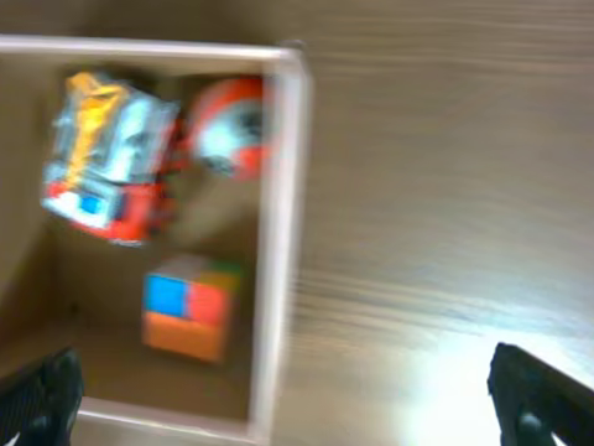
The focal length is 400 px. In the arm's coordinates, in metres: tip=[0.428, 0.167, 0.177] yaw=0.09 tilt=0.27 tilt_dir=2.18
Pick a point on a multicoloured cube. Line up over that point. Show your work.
Multicoloured cube: pixel (193, 286)
Going straight down, the gripper lands at: (314, 221)
Error right in the picture ≈ -0.070 m
Error up in the picture ≈ -0.033 m
Picture right, in the arm's axes = (cos(yaw), sin(yaw)) = (cos(0.09), sin(0.09)) = (0.996, 0.090)
Picture up, in the arm's axes = (-sin(yaw), cos(yaw)) = (-0.090, 0.996)
Move = error right · picture right + error up · picture up = -0.070 · (0.996, 0.090) + (-0.033) · (-0.090, 0.996) = (-0.067, -0.039) m
Target = tip + move = (0.428, 0.167) + (-0.067, -0.039) = (0.361, 0.128) m
Length of the move = √((-0.067)² + (-0.039)²) = 0.078 m
Lined up before moving (within 0.02 m)? 0.078 ≥ 0.02, so no
